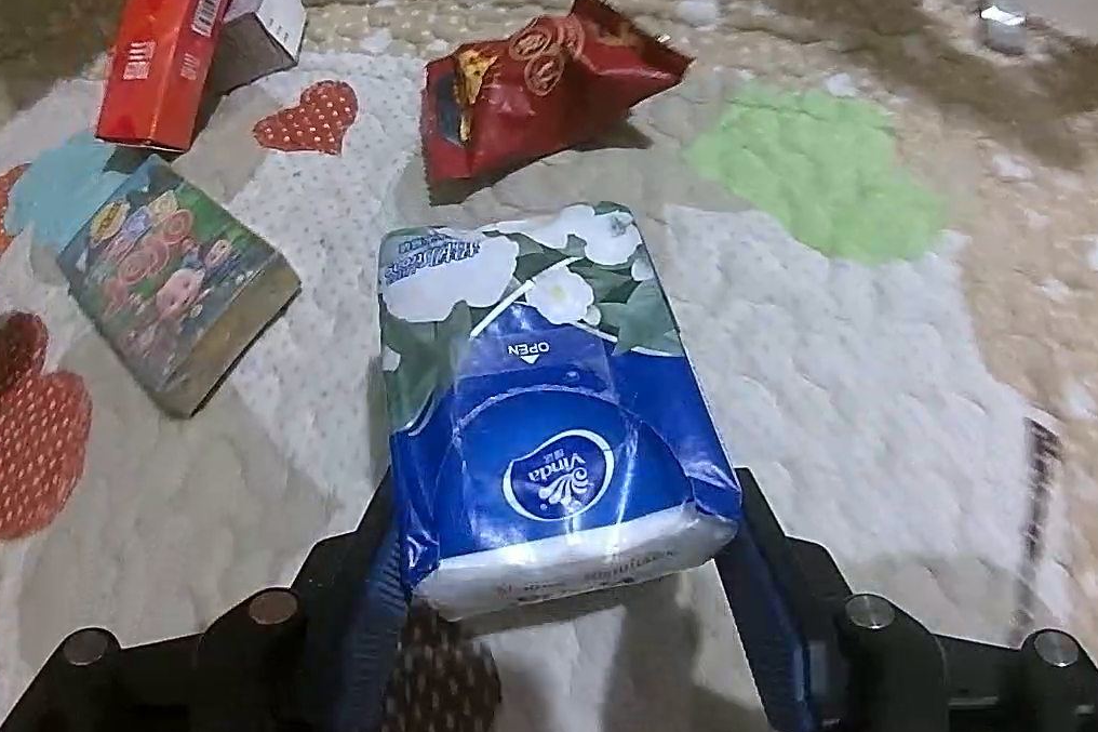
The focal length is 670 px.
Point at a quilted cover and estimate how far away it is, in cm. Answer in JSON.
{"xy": [901, 341], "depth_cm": 17.1}
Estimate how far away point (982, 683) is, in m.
0.06
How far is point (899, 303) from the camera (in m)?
0.18
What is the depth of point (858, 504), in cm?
14.9
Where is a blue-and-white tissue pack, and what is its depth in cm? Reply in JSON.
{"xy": [545, 394], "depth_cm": 10.2}
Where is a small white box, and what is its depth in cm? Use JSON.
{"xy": [264, 25], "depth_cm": 23.5}
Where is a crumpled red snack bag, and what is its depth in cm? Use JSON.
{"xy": [545, 80], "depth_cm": 19.6}
